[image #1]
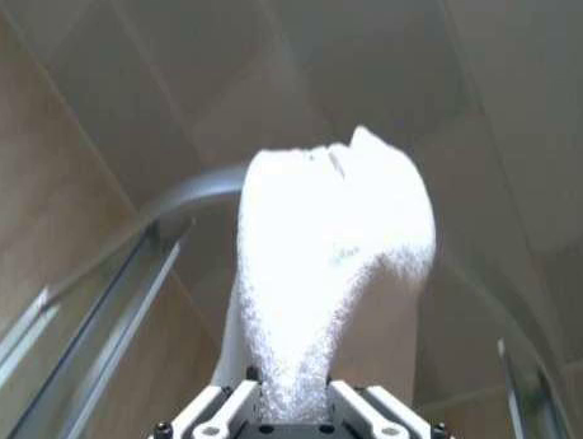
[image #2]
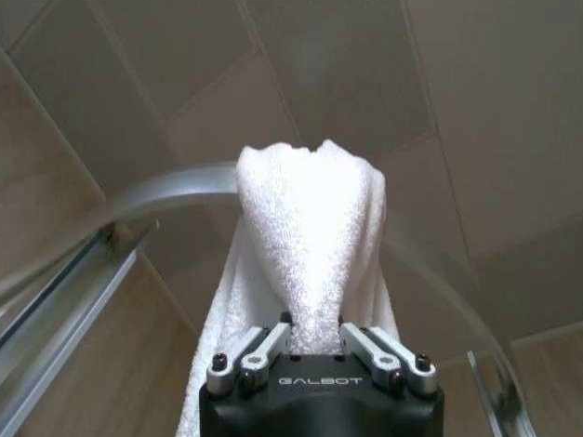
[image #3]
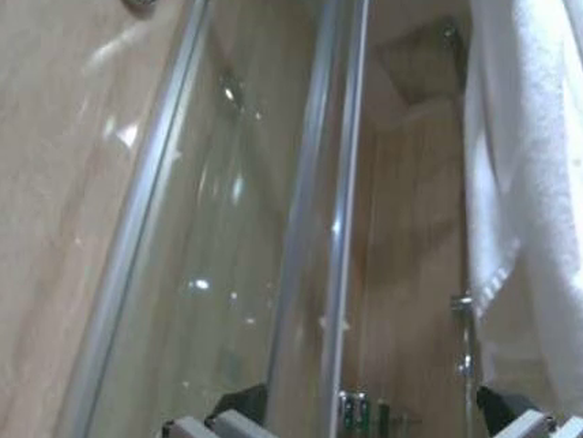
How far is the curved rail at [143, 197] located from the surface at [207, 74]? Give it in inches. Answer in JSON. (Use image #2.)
{"result_in": 14.2}

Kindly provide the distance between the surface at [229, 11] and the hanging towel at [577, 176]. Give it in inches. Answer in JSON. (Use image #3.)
{"result_in": 32.6}

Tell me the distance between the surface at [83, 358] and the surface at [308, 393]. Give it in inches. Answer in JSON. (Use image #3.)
{"result_in": 16.6}

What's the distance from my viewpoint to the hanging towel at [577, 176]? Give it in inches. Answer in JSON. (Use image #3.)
{"result_in": 16.6}

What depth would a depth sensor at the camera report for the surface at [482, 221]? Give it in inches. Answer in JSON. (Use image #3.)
{"result_in": 18.6}

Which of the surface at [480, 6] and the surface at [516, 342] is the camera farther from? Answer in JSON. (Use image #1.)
{"result": "surface at [480, 6]"}

